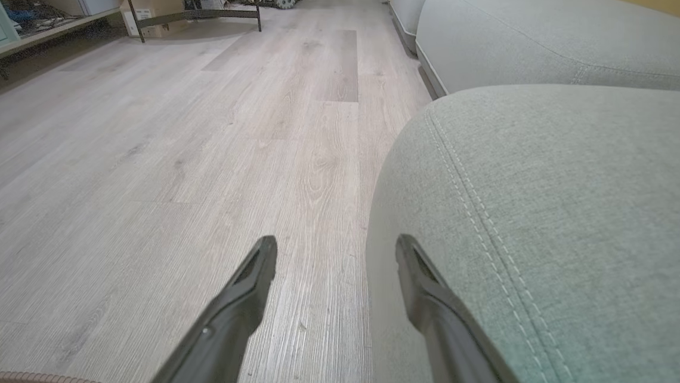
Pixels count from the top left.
**Distance of the surface at [341, 18] from the lens? Tell me briefly.**
242 cm.

**Guess how far the surface at [451, 140] is from the lens. Answer in a sentence.**
The camera is 26 cm from the surface at [451, 140].

**Taking depth into account, what's the distance between the surface at [275, 147] and the surface at [222, 44]? Tell me briefly.**
Best guess: 128 cm.

**Is the surface at [367, 9] more remote from the camera than the surface at [275, 147]? Reply YES or NO.**
YES

